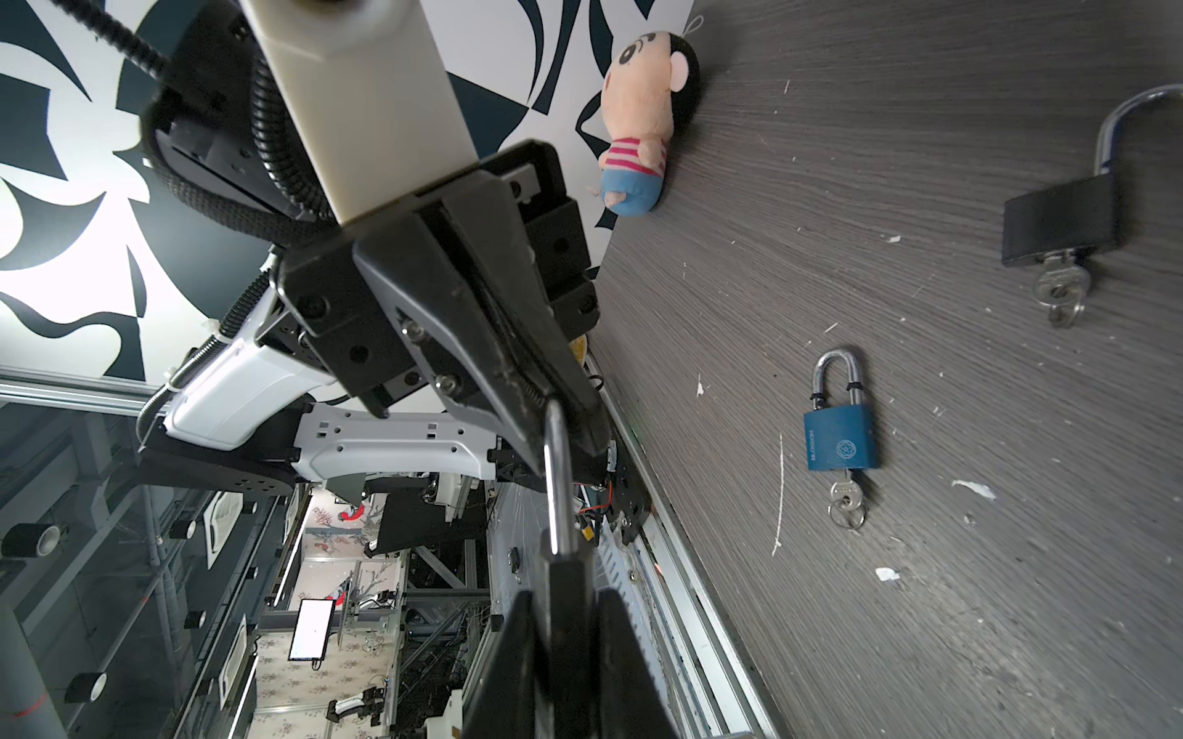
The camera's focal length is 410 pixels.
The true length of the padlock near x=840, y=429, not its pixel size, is 7.3 cm.
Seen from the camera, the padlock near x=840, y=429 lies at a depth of 24.3 cm.
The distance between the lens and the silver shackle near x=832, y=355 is 26.5 cm.
